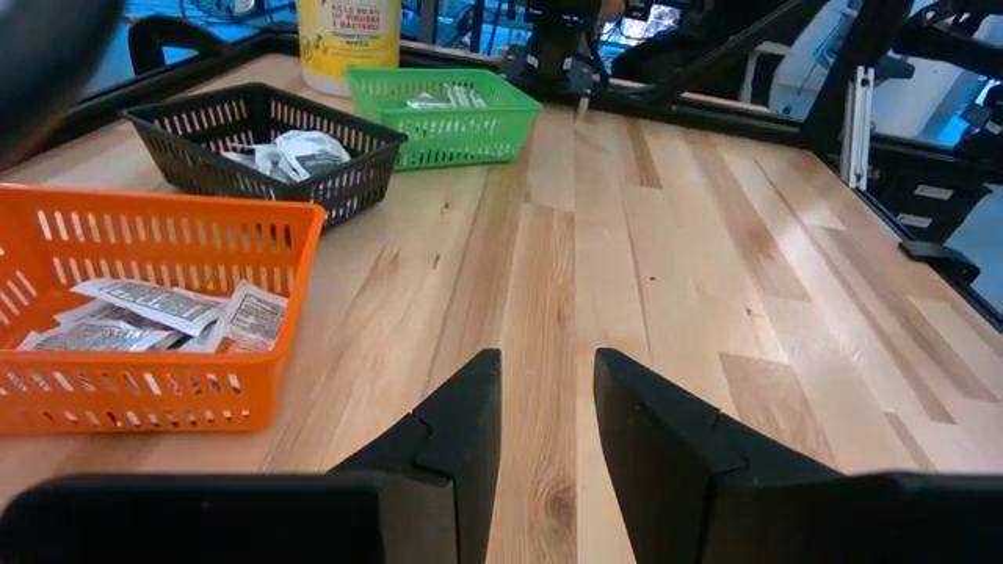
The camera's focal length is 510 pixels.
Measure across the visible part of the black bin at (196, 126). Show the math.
Actual size ≈ 17.7 cm
Edges: (124, 112), (387, 179)
Size in pixels = √((387 - 124)² + (179 - 112)²) = 271 px
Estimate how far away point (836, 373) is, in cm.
30.7
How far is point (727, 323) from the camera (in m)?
0.33
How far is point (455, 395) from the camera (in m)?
0.08
